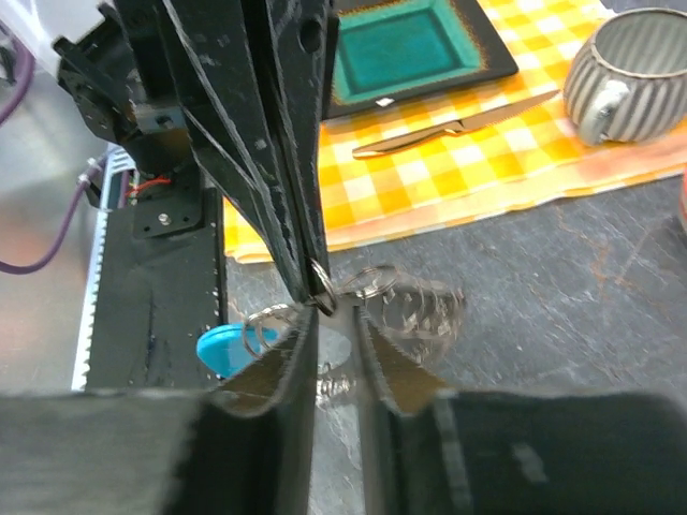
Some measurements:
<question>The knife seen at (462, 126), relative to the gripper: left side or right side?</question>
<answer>Right.</answer>
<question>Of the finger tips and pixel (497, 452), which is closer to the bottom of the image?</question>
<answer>Pixel (497, 452).</answer>
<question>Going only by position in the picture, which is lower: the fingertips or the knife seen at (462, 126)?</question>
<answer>The fingertips.</answer>
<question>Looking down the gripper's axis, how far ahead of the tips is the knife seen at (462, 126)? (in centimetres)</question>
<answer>28.2 centimetres.</answer>
